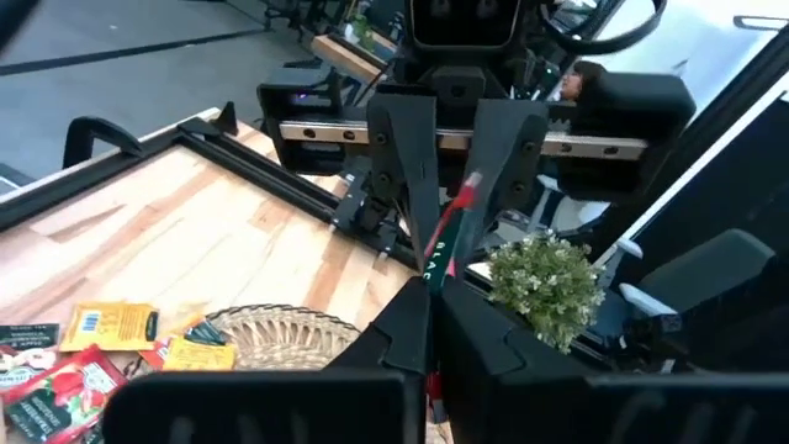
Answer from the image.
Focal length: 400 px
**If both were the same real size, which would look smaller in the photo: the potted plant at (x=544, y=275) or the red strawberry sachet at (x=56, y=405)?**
the potted plant

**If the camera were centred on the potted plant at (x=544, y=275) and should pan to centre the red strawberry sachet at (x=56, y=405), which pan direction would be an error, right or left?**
right

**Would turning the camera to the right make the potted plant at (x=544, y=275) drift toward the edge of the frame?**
no

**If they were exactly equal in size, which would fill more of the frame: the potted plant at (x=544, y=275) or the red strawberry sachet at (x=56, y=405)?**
the red strawberry sachet

